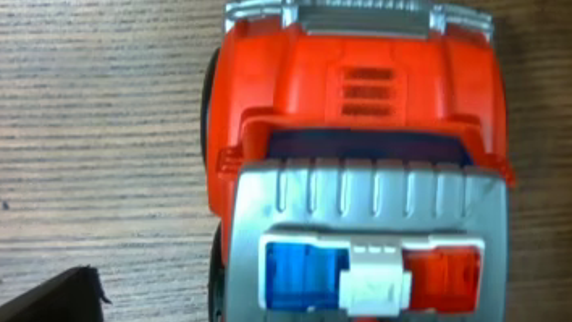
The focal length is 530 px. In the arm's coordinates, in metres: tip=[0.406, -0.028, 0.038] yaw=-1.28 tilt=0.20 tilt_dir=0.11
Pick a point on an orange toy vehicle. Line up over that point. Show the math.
Orange toy vehicle: at (353, 117)
Going straight down, the gripper lands at: (346, 294)
Offset right in the image ≈ 0.001 m
Offset up in the image ≈ 0.033 m
Image right, in the arm's axes = (cos(yaw), sin(yaw)) = (cos(-1.28), sin(-1.28)) = (0.287, -0.958)
Image up, in the arm's axes = (-sin(yaw), cos(yaw)) = (0.958, 0.287)
Move = offset right × image right + offset up × image up = 0.001 × (0.287, -0.958) + 0.033 × (0.958, 0.287) = (0.032, 0.009) m
New position = tip + move = (0.406, -0.028) + (0.032, 0.009) = (0.438, -0.019) m
Distance to move = √(0.032² + 0.009²) = 0.033 m
Lined up already (within 0.02 m)? 0.033 ≥ 0.02, so no
